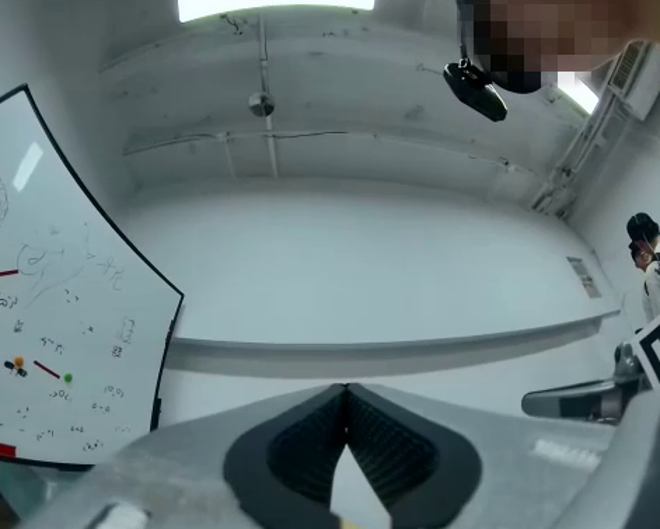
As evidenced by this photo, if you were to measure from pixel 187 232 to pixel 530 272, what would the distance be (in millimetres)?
2720

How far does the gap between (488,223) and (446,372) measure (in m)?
1.421

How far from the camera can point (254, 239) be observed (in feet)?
4.553

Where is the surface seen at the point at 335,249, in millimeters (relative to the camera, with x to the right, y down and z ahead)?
(36, -100, 1358)

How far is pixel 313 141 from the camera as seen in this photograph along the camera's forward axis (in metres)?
1.643

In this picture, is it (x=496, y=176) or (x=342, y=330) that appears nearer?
(x=342, y=330)

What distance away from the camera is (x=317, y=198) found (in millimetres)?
1688

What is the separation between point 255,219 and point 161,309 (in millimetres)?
883

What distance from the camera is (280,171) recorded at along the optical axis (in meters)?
1.864

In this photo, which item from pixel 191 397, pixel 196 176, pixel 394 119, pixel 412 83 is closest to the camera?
pixel 191 397

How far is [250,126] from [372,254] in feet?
4.960

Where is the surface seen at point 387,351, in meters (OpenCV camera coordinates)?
(0.324, 0.493, 1.113)

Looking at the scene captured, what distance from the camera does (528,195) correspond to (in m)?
1.860

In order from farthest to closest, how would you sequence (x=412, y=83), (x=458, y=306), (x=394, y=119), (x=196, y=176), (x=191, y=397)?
1. (x=196, y=176)
2. (x=394, y=119)
3. (x=412, y=83)
4. (x=458, y=306)
5. (x=191, y=397)

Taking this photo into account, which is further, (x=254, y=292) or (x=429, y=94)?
(x=429, y=94)

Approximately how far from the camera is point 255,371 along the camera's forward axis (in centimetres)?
101.7

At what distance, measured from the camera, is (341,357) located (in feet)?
3.577

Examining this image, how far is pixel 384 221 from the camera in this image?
5.110 ft

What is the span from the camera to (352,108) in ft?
5.256

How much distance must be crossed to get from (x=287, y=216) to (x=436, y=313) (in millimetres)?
1195

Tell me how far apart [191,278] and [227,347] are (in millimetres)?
483

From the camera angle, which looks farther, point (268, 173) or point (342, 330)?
point (268, 173)

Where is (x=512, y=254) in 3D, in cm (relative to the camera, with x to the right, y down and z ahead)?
(152.0, -9.9, 143.0)
